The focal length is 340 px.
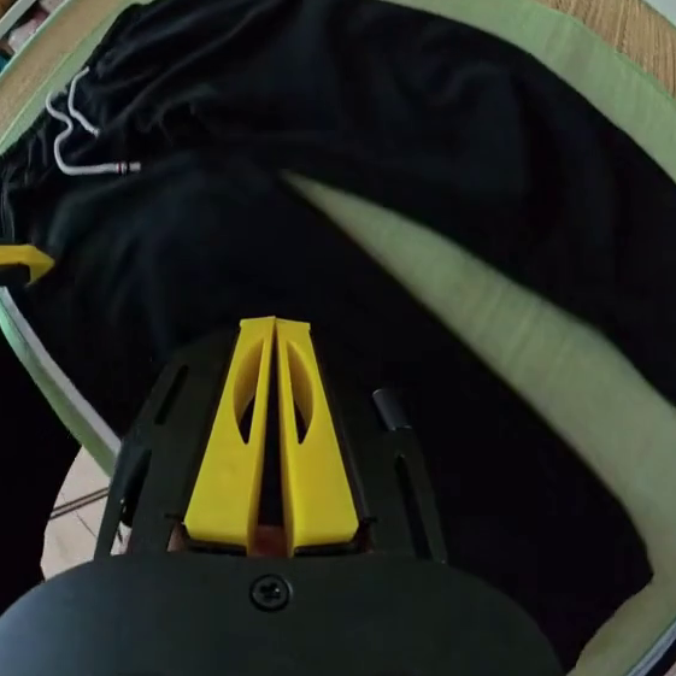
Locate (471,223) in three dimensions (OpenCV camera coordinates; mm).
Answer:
(85, -70, 199)

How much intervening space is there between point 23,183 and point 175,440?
351mm

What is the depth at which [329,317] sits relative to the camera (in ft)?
0.64

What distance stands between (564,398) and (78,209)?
389 mm

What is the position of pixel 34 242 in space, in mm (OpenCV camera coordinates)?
(-270, -88, 215)

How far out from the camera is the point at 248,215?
0.20 metres

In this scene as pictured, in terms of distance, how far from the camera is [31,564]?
0.20 metres

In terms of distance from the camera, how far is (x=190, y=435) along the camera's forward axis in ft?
0.23

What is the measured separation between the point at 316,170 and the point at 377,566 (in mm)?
216

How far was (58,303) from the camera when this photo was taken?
8.19 inches

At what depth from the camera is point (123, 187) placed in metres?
0.21

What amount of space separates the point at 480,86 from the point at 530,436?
9.54 inches

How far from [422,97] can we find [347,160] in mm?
82

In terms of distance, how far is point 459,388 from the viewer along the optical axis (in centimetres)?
19.2

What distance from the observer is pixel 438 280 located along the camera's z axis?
202 mm

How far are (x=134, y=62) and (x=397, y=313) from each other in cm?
35.0

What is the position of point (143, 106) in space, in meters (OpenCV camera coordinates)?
(-0.155, -0.199, 0.213)

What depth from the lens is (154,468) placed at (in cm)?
6.2
